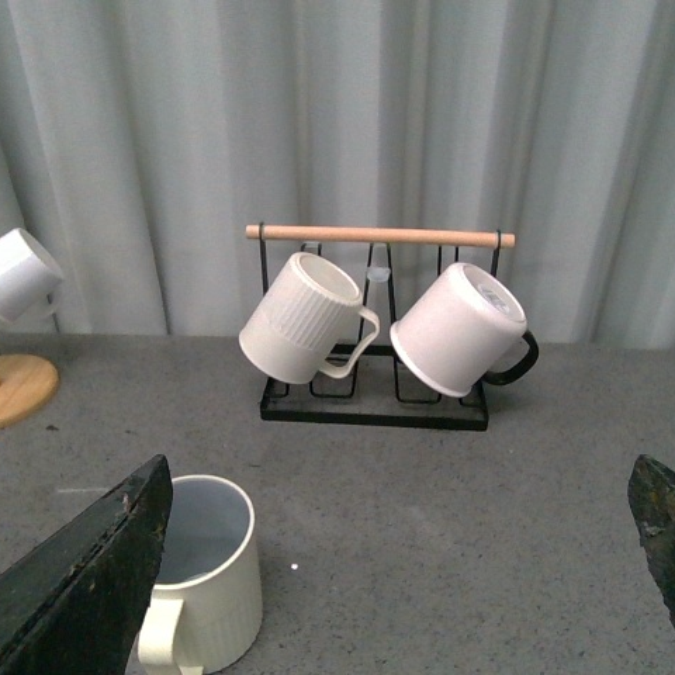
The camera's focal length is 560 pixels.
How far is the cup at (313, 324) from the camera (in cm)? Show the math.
Actual span ≈ 11.7 cm
Edge pixels: (278, 378), (347, 275)
Apparent span = √((347 - 278)² + (378 - 275)²) = 124 px
Depth = focal length × actual span / apparent span = 560 × 11.7 / 124 = 52.8 cm
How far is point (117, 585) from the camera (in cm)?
7.9
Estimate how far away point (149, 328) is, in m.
0.713
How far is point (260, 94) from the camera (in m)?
0.568
